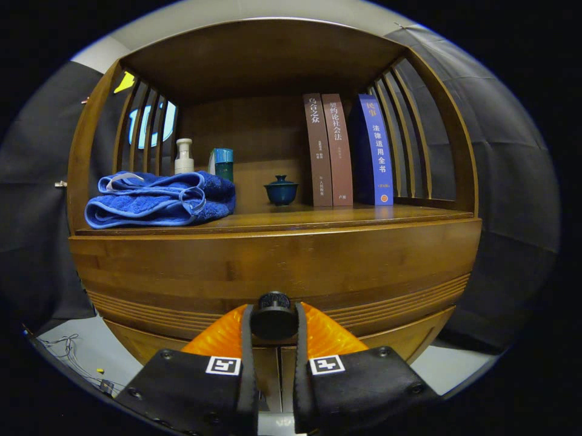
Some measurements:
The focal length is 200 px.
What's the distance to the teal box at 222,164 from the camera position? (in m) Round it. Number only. 0.36
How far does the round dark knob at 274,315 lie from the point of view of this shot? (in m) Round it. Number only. 0.11
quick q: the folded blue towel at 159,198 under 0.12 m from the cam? No.
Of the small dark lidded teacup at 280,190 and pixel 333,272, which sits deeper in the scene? small dark lidded teacup at 280,190
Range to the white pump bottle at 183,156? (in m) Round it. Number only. 0.36
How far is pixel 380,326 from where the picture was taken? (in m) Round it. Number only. 0.17
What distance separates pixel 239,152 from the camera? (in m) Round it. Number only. 0.48
